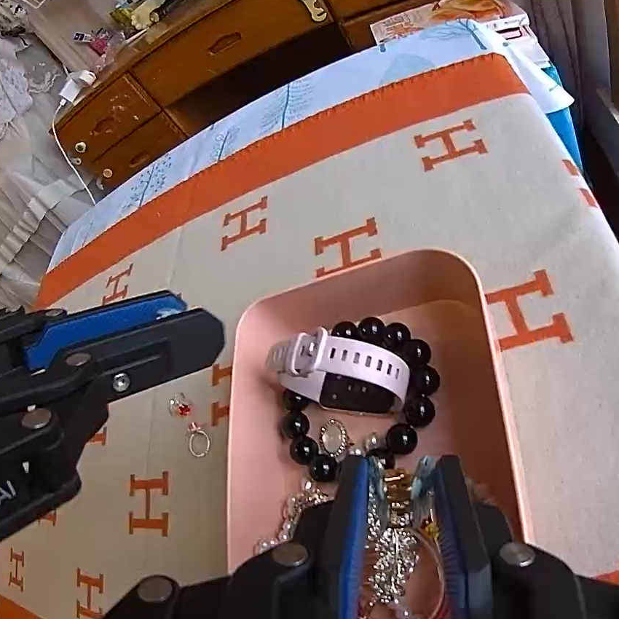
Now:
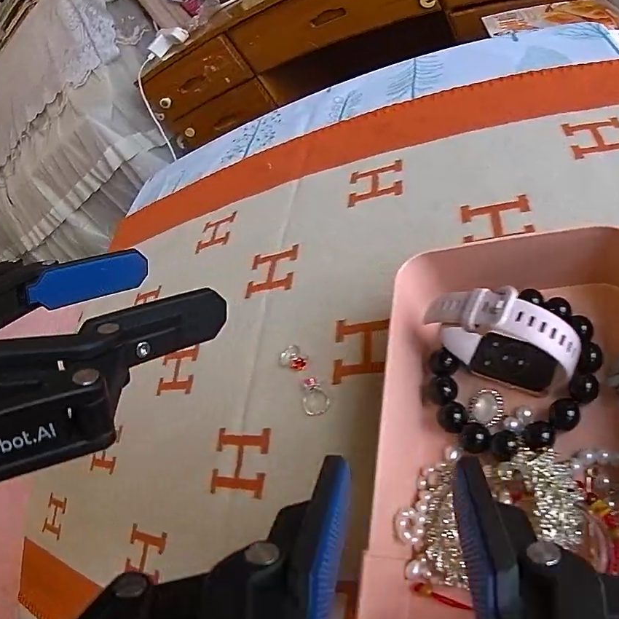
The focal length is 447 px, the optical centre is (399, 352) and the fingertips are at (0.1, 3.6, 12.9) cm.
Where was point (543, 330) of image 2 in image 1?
[367, 363]
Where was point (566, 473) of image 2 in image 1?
[404, 497]
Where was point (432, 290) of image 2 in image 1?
[274, 333]
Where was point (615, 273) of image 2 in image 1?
[443, 292]
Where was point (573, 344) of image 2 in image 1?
[401, 371]
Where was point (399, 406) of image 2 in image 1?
[248, 448]
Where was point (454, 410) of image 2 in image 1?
[303, 444]
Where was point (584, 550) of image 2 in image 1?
[424, 573]
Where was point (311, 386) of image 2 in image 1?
[194, 430]
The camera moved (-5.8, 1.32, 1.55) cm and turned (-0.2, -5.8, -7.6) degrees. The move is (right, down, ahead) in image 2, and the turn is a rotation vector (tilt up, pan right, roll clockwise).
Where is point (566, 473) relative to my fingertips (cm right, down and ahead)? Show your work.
Same point in image 1: (404, 497)
Lens distortion: too large to triangulate
Estimated depth: about 16.9 cm
Right of the camera: about 6.8 cm
Down from the camera: about 5.0 cm
From the fingertips = (right, down, depth) - fingertips = (6.8, 5.0, 16.9) - (0.1, 3.6, 12.9) = (6.7, 1.4, 4.0) cm
Between the fingers? no
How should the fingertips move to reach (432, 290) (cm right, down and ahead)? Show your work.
Same point in image 1: (274, 333)
Lens distortion: small
With the camera's turn undone = (274, 333) rotated by (0.2, 5.8, 7.6) degrees = (325, 319)
Shift in x = 325 - 432 = -107 px
Pixels from centre = 325 - 399 = -74 px
Depth = (focal length * move right - pixels from centre * move ahead) / shift = (447 * (-5.8) - (-74) * 1.55) / (-107) = (-2592.6 - (-114.7)) / (-107) = -2477.9 / (-107) = 23.2 cm
Right of the camera = (x - centre x) * depth / focal length = (432 - 399) * 23.2 / 447 = 1.7 cm
Down from the camera = (y - centre y) * depth / focal length = (290 - 352) * 23.2 / 447 = -3.2 cm
From the fingertips = (right, down, depth) - fingertips = (1.7, -3.2, 23.2) - (0.1, 3.6, 12.9) = (1.6, -6.8, 10.3) cm
Between the fingers? no
